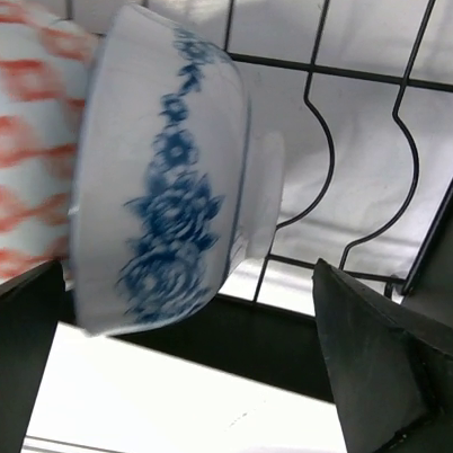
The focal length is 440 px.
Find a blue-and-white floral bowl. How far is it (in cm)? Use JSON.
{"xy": [178, 186], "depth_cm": 11.6}
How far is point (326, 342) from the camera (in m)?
0.13
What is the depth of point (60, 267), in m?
0.14
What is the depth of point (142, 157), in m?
0.11
